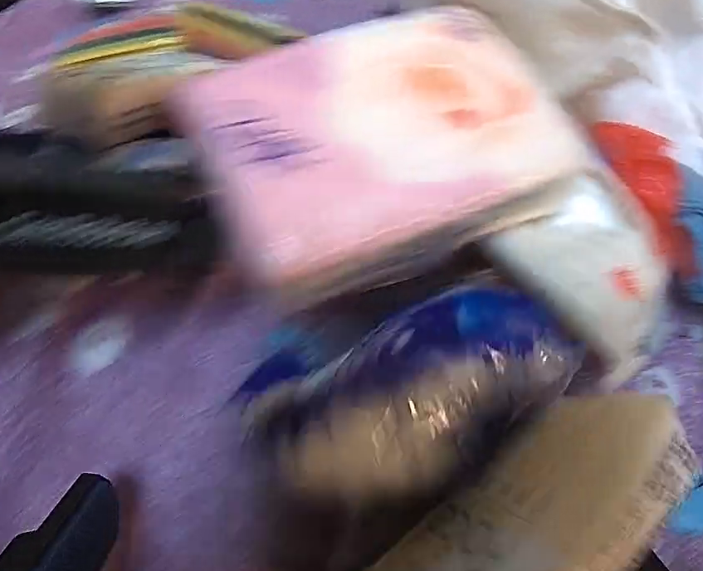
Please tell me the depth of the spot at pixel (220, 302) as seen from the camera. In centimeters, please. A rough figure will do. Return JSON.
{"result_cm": 16}
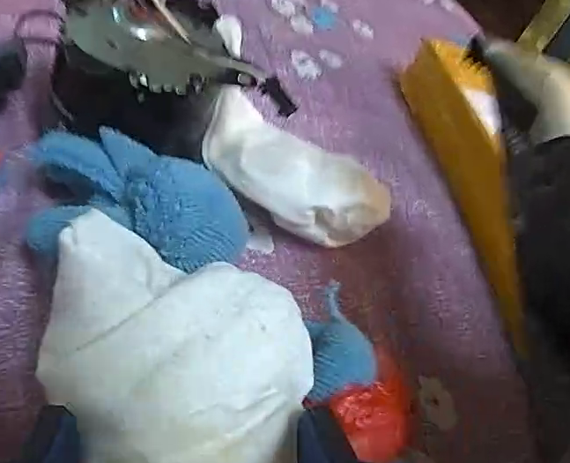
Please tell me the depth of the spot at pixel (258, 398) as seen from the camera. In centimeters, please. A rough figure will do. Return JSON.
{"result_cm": 11}
